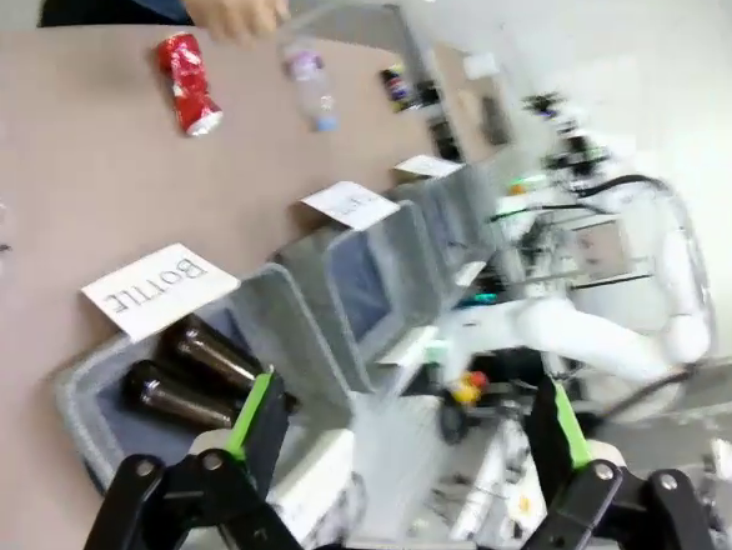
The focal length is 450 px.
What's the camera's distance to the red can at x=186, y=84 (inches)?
about 21 inches

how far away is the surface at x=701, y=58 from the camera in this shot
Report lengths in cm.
about 208 centimeters

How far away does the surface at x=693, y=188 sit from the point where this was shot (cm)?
about 238 centimeters

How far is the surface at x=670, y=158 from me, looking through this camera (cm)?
about 241 centimeters

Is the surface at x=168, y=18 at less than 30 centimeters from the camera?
no

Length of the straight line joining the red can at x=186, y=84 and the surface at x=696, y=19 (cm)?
about 309 centimeters

